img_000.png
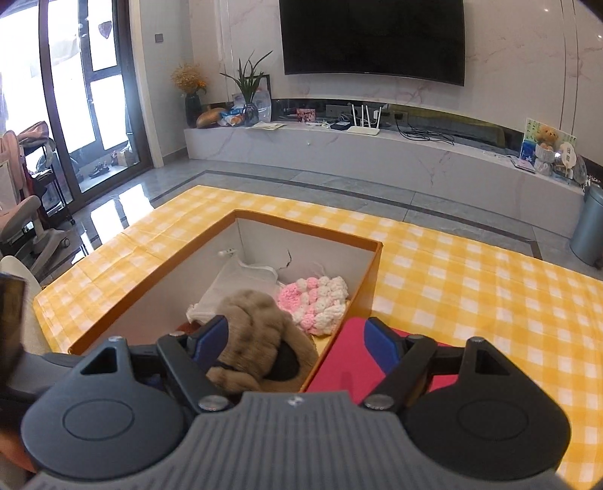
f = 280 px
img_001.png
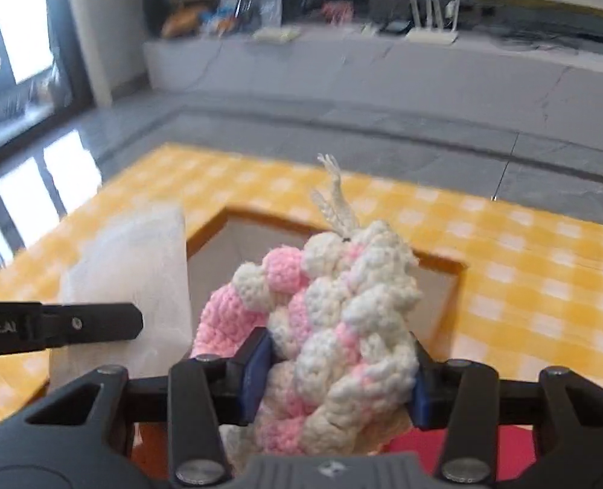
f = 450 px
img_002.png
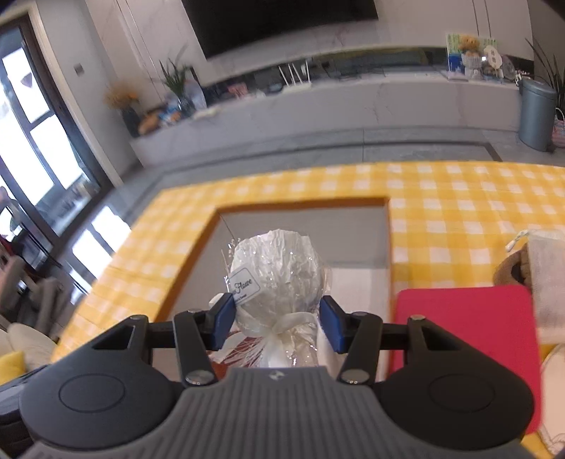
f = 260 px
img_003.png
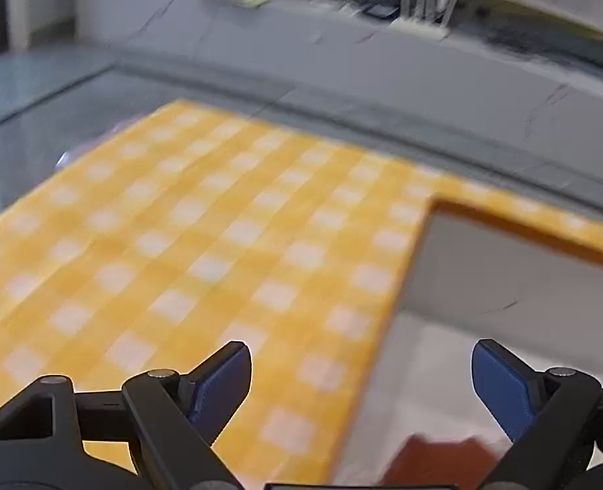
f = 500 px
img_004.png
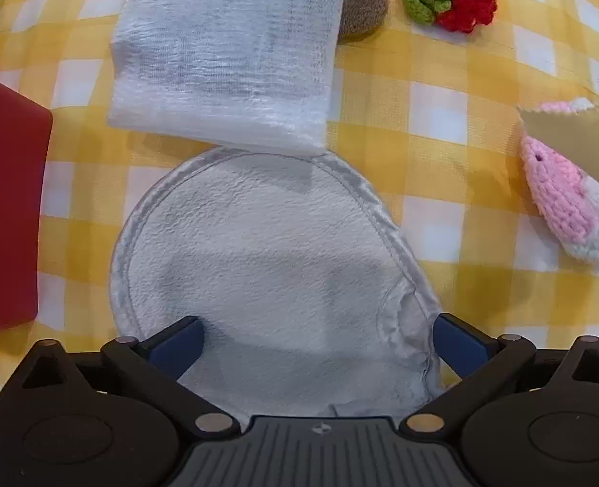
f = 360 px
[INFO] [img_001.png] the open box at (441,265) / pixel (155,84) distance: 253.6 cm
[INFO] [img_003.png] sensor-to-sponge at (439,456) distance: 24.7 cm
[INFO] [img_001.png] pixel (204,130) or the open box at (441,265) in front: the open box at (441,265)
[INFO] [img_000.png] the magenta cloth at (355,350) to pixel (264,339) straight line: 7.1 cm
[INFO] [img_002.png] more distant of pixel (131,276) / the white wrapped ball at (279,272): pixel (131,276)
